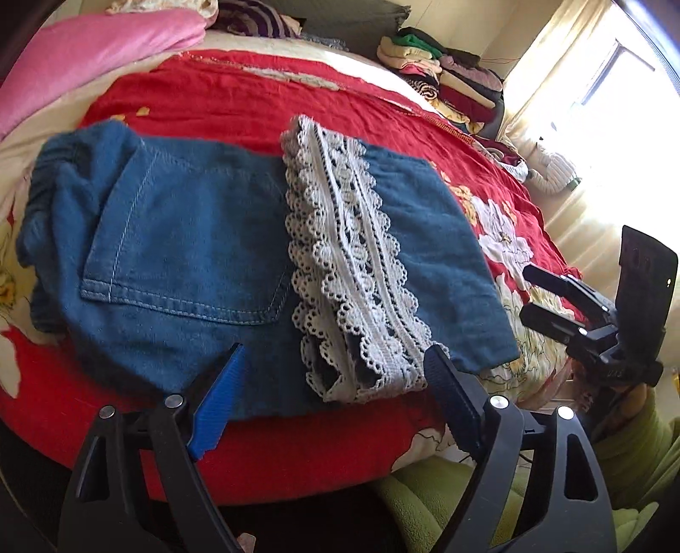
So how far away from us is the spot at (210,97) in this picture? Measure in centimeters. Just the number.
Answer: 22.7
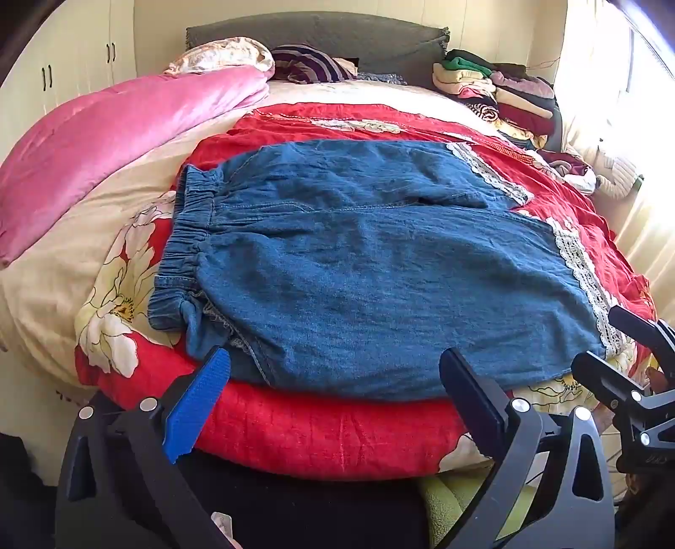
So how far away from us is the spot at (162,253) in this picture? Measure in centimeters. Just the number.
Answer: 20.1
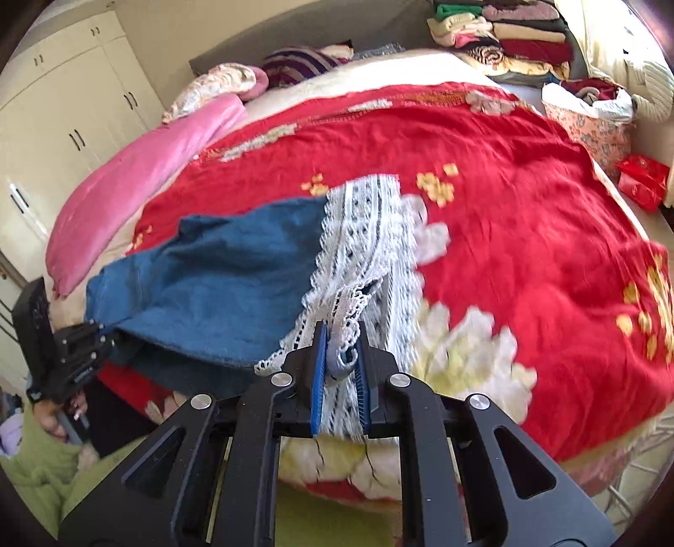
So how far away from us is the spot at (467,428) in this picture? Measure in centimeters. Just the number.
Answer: 5.8
